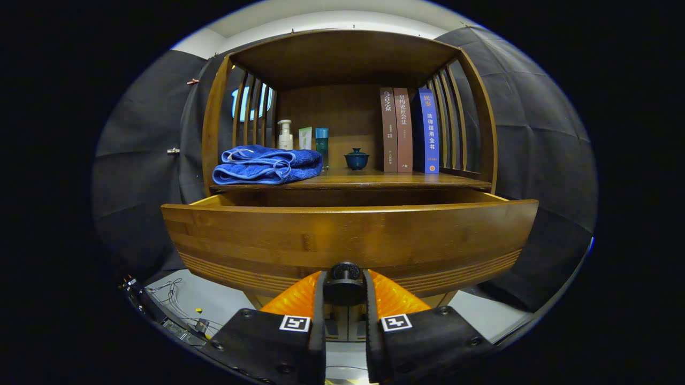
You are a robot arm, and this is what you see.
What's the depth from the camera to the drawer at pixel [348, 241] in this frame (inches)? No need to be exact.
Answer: 6 in
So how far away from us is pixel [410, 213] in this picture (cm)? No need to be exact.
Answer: 14 cm
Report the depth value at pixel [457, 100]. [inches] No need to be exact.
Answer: 11 in
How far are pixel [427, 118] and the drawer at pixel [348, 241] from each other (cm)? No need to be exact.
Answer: 40 cm
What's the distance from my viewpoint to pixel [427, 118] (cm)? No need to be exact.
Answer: 36 cm
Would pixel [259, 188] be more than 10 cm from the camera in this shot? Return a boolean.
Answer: true
